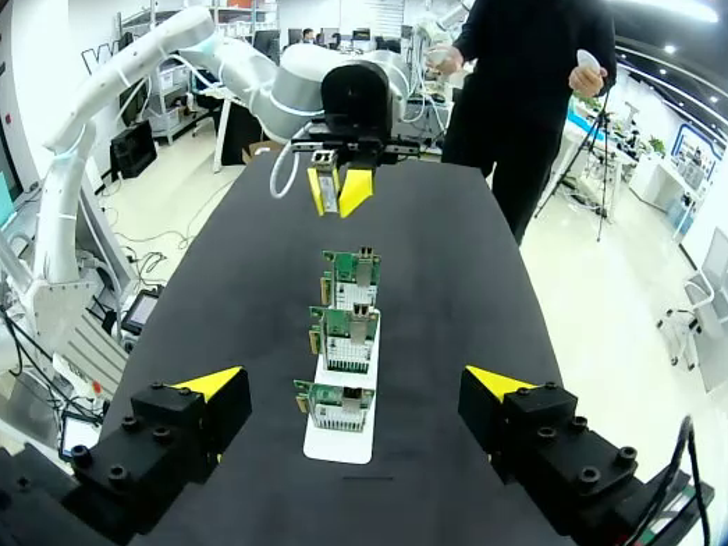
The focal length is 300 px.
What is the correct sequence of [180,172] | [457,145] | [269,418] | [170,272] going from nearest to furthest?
[269,418] → [457,145] → [170,272] → [180,172]

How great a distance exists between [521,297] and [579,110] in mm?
3061

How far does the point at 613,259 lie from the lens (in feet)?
5.888

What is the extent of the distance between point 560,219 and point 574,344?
128.6 centimetres

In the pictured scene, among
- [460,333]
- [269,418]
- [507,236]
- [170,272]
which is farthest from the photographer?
[170,272]

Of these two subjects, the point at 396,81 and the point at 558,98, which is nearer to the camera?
the point at 396,81

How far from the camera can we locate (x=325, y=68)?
1.167 feet

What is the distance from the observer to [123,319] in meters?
0.819

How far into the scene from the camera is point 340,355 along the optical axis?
1.072 feet

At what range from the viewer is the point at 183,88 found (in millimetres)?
2720

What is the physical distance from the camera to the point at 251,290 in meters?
0.461

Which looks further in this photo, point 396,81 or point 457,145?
point 457,145

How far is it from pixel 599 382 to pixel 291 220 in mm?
1643

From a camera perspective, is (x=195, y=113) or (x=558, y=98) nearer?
(x=558, y=98)

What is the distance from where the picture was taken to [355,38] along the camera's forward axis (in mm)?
3797

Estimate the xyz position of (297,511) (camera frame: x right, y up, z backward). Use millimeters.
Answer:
(-75, -269, -243)

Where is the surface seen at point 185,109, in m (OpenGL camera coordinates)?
(-2.424, 2.216, -3.002)

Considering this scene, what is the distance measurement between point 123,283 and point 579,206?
12.226 ft

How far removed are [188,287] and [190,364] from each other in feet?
0.508

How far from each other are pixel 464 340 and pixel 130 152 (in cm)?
344.3

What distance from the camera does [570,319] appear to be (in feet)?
4.570

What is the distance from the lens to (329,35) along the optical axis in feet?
6.963

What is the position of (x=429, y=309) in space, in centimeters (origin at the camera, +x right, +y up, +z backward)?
(10.1, -5.7, -44.7)
